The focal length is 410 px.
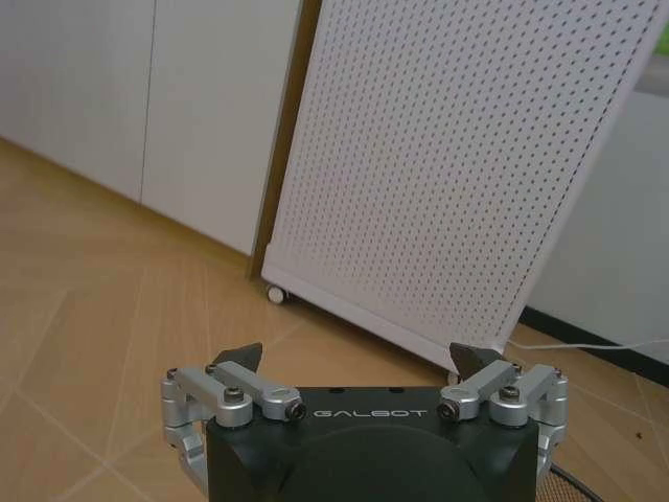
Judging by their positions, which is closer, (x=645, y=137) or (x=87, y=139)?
(x=645, y=137)

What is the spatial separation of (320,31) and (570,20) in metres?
0.420

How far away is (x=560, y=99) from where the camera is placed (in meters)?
0.636

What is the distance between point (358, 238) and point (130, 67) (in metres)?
0.751

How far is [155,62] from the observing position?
3.299 ft

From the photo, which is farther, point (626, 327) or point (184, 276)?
point (626, 327)

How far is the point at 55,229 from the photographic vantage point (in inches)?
41.60

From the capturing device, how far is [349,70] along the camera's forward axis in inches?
30.32

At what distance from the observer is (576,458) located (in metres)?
0.776

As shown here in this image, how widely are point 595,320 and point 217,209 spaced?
3.557ft

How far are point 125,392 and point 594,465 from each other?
2.781ft

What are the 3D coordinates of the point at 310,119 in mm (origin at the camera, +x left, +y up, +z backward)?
(50, 275, -830)

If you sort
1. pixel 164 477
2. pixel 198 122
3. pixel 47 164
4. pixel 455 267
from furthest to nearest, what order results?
pixel 47 164, pixel 198 122, pixel 455 267, pixel 164 477

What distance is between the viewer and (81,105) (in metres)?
1.160

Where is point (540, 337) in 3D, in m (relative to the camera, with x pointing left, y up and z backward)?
(-0.599, -0.237, -1.196)

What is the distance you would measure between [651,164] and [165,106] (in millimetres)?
1224

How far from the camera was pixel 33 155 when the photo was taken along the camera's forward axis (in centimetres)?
147.7

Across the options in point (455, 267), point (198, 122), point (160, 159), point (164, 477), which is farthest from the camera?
point (160, 159)

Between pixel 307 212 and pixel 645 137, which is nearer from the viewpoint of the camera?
pixel 307 212

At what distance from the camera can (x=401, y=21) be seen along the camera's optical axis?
70.8 centimetres

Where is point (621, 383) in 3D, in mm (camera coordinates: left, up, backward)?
(-753, -335, -1075)

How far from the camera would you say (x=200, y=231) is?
108.7 cm

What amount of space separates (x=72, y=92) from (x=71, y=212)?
342mm
